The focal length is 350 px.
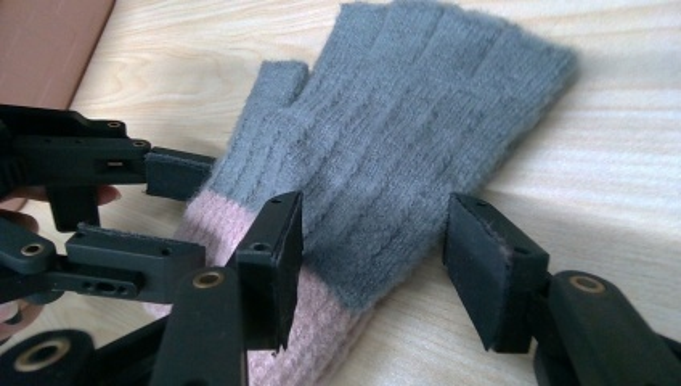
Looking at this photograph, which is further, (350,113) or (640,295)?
(350,113)

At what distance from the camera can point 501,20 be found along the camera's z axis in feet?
0.385

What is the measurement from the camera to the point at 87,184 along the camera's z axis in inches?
6.11

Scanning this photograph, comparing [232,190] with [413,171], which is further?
[232,190]

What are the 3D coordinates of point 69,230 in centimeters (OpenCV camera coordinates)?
(-13.0, 1.8, 16.7)

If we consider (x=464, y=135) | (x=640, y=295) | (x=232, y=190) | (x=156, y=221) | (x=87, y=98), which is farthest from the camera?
(x=87, y=98)

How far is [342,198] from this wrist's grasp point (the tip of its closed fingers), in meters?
0.014

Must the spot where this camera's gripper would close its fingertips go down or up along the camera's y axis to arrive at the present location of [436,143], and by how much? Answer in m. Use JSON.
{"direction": "up", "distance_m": 0.023}

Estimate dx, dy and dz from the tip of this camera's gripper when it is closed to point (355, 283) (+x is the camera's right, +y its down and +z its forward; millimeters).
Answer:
(-4, 23, 3)

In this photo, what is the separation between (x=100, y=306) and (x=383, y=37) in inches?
8.86

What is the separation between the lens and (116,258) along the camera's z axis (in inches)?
4.36

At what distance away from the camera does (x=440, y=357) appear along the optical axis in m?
0.108

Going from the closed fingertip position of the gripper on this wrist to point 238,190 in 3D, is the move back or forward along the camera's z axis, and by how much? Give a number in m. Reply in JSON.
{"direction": "forward", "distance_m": 0.033}

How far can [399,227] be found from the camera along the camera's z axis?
10.9 centimetres

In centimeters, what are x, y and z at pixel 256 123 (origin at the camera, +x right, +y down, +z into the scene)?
(-3.6, -3.0, 14.9)

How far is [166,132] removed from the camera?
0.757 feet

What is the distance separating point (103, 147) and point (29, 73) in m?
0.239

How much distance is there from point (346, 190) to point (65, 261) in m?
0.094

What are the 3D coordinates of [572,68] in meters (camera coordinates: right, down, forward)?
(0.074, -0.039, 0.110)

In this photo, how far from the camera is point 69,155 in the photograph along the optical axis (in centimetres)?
14.7

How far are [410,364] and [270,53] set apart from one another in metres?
0.168

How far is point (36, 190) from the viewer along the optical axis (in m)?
0.156

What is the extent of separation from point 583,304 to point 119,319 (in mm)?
227

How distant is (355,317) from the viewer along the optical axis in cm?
11.5

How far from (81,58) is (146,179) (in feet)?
0.858

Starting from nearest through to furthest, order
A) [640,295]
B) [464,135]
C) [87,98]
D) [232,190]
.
[640,295] < [464,135] < [232,190] < [87,98]
